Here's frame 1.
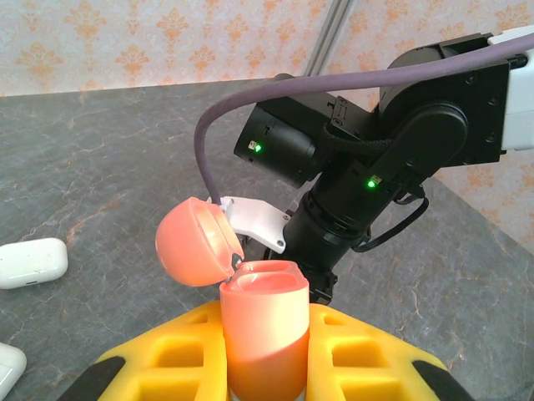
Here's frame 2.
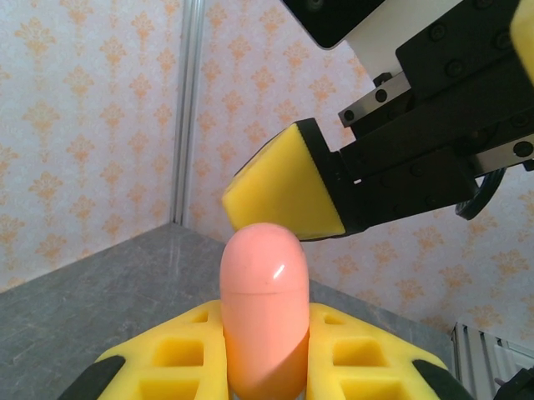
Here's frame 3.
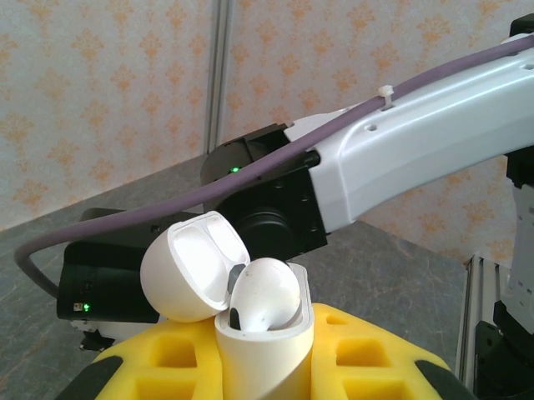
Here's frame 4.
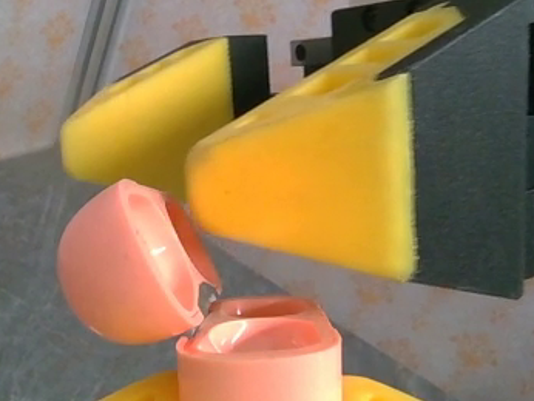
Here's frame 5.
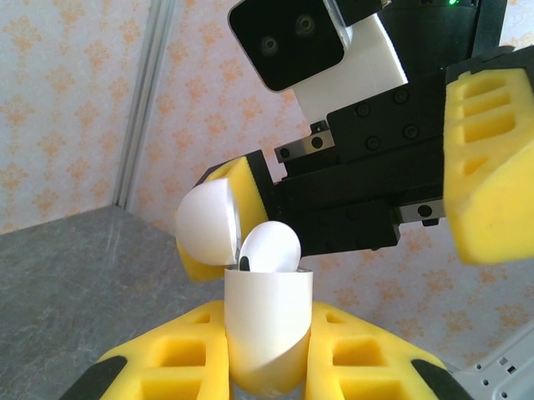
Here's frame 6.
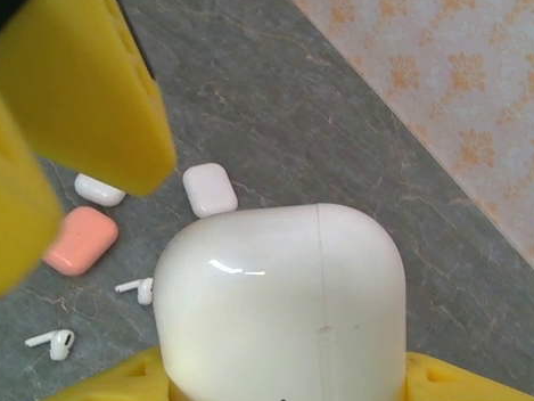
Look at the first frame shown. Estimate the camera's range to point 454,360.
15.0 inches
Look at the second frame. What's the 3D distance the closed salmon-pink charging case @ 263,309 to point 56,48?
25.6 inches
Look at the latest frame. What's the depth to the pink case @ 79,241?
14.8 inches
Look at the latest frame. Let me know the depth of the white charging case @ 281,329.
2.7 inches
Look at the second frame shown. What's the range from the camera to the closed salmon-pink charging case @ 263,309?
2.7 inches
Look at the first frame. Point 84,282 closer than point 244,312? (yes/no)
no
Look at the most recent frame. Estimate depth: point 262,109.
21.3 inches
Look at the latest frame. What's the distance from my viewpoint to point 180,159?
18.6 inches
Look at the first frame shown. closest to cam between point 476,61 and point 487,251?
point 476,61
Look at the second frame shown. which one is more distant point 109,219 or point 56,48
point 109,219
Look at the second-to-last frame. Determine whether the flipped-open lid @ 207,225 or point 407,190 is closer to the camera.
the flipped-open lid @ 207,225
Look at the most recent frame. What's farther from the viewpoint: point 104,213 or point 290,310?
point 104,213
